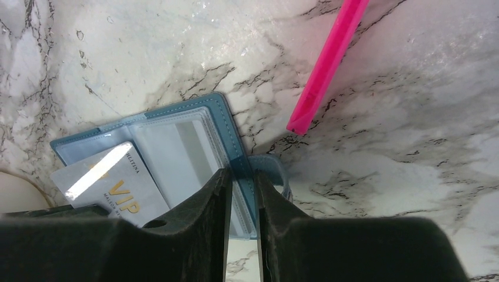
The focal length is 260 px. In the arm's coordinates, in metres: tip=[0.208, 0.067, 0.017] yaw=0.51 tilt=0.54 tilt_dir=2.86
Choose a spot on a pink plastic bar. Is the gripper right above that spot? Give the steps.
Pink plastic bar: at (333, 49)
Going straight down, the gripper lands at: (243, 173)
Gap right in the picture ≈ 0.044 m
Gap up in the picture ≈ 0.074 m
Picture right, in the arm's axes = (cos(yaw), sin(yaw)) = (cos(0.51), sin(0.51)) = (0.873, 0.488)
Picture up, in the arm's axes = (-sin(yaw), cos(yaw)) = (-0.488, 0.873)
Move = gap right × picture right + gap up × picture up = 0.044 × (0.873, 0.488) + 0.074 × (-0.488, 0.873) = (0.002, 0.086) m
New position = tip + move = (0.208, 0.067) + (0.002, 0.086) = (0.210, 0.153) m
Length of the move = √(0.002² + 0.086²) = 0.086 m
Lined up (within 0.02 m)? 0.086 ≥ 0.02, so no
